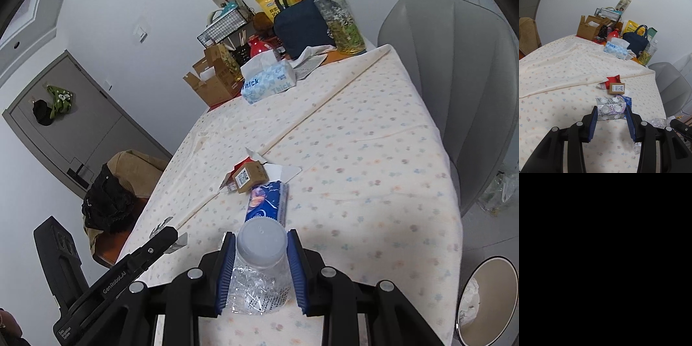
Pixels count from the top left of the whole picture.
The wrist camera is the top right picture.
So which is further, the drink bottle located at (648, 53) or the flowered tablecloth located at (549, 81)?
The drink bottle
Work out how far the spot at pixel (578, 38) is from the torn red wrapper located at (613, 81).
~0.449 metres
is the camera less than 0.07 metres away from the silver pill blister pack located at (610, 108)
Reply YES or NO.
NO
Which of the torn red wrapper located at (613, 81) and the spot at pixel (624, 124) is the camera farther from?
The torn red wrapper located at (613, 81)
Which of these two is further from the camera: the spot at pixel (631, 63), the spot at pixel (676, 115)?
The spot at pixel (676, 115)
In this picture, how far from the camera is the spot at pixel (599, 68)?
~0.345 metres
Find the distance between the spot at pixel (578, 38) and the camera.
~0.510 metres
